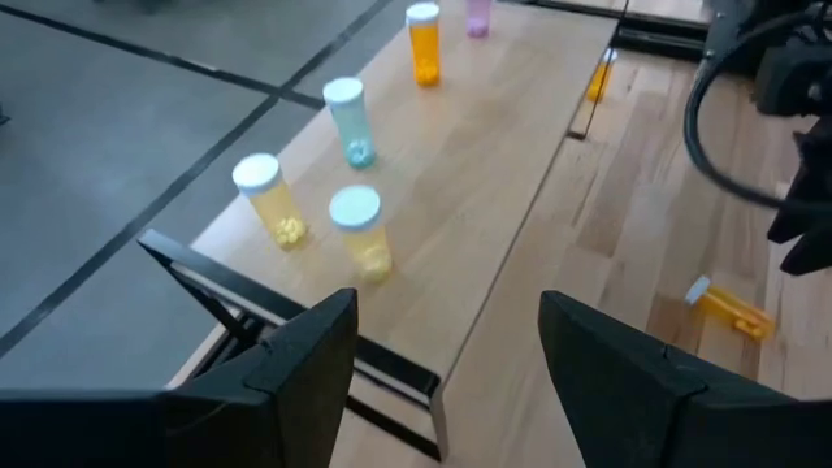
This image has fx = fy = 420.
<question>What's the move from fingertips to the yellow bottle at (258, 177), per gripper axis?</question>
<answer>Left: 9.9 centimetres, up: 0.7 centimetres, forward: 13.3 centimetres.</answer>
